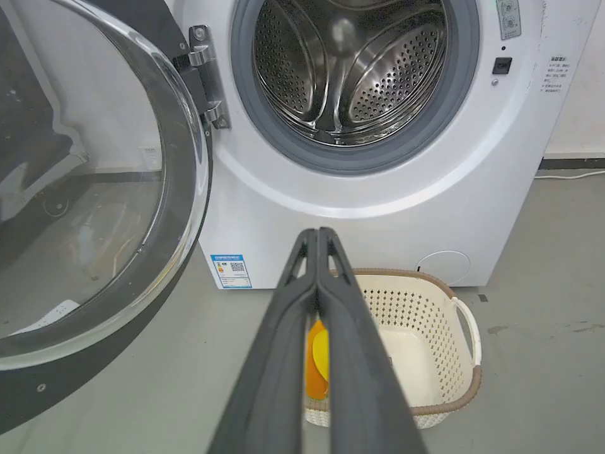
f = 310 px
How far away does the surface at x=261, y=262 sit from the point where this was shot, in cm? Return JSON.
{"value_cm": 65.7}
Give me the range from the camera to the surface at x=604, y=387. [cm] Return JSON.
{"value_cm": 49.6}
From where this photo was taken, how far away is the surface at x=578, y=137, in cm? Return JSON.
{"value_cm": 94.8}
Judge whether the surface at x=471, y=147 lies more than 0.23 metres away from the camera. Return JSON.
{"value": true}
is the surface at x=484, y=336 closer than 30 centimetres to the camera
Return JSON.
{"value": false}
